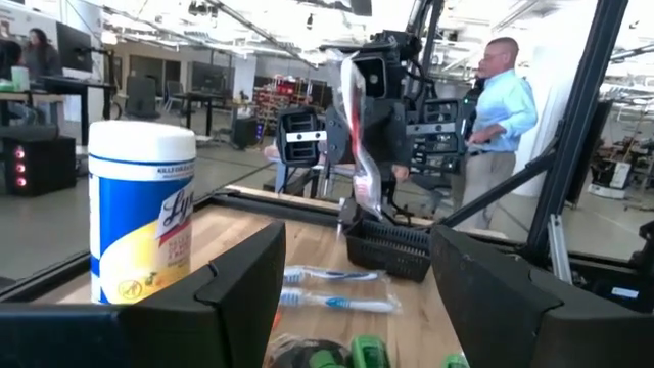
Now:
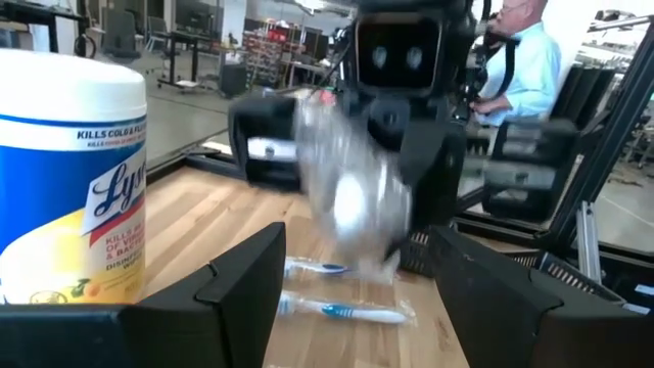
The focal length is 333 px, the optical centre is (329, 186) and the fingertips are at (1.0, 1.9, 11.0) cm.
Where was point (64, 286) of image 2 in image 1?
[141, 277]
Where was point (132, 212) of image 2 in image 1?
[185, 225]
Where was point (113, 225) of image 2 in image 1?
[174, 233]
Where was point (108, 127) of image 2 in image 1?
[174, 165]
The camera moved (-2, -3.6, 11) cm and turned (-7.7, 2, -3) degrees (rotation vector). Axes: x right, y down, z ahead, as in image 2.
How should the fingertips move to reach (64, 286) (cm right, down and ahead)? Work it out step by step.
Same point in image 1: (141, 277)
Lens distortion: small
With the camera's turn undone = (141, 277) rotated by (7.7, -2, 3) degrees = (127, 222)
Parallax in y = 222 − 286 = -64 px
Pixels from centre = 222 − 186 = 36 px
Depth = (focal length × move down − pixels from centre × move ahead) / parallax = (333 × (-3.6) − 36 × 11) / (-64) = (-1198.8 − 396) / (-64) = -1594.8 / (-64) = 24.9 cm
Right of the camera ≈ -20.1 cm
Down from the camera ≈ 7.6 cm
Offset = (right, down, depth) − fingertips = (-20.1, 7.6, 24.9) − (1.0, 1.9, 11.0) = (-21.1, 5.7, 13.9) cm
Is that point where the fingertips would close? no
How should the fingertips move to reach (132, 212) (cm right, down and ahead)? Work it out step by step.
Same point in image 1: (185, 225)
Lens distortion: small
With the camera's turn undone = (185, 225) rotated by (7.7, -2, 3) degrees = (171, 172)
Parallax in y = 172 − 212 = -40 px
Pixels from centre = 172 − 186 = -14 px
Depth = (focal length × move down − pixels from centre × move ahead) / parallax = (333 × (-3.6) − (-14) × 11) / (-40) = (-1198.8 − (-154)) / (-40) = -1044.8 / (-40) = 26.1 cm
Right of the camera ≈ -15.6 cm
Down from the camera ≈ 2.0 cm
Offset = (right, down, depth) − fingertips = (-15.6, 2.0, 26.1) − (1.0, 1.9, 11.0) = (-16.6, 0.1, 15.1) cm
Is that point where the fingertips would close? no
